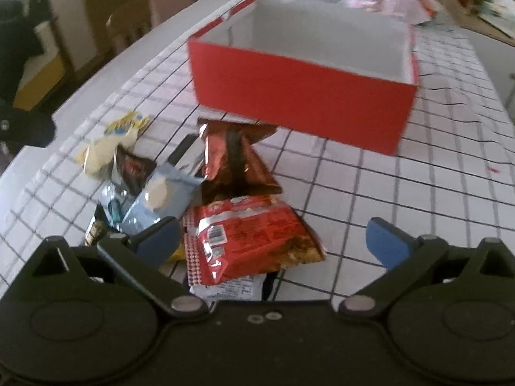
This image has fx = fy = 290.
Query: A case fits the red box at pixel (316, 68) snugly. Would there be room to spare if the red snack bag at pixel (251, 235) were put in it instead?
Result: Yes.
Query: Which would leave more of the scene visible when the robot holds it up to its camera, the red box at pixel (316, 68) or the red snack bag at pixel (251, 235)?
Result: The red snack bag.
